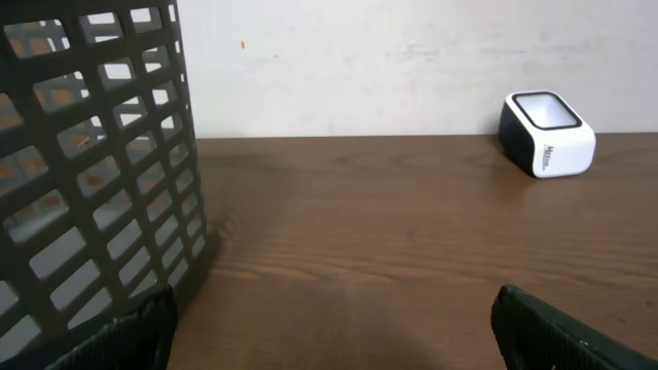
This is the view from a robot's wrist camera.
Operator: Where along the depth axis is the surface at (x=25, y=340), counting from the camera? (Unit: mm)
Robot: Roughly 152 mm from the viewpoint.
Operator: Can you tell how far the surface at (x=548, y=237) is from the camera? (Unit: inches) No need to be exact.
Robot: Roughly 14 in.
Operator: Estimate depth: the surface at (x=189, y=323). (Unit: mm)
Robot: Maybe 290 mm.
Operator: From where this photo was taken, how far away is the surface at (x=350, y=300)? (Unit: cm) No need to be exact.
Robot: 30 cm, roughly.
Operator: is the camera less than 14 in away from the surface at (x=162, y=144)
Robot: Yes.
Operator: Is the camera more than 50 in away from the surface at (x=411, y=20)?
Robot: No.
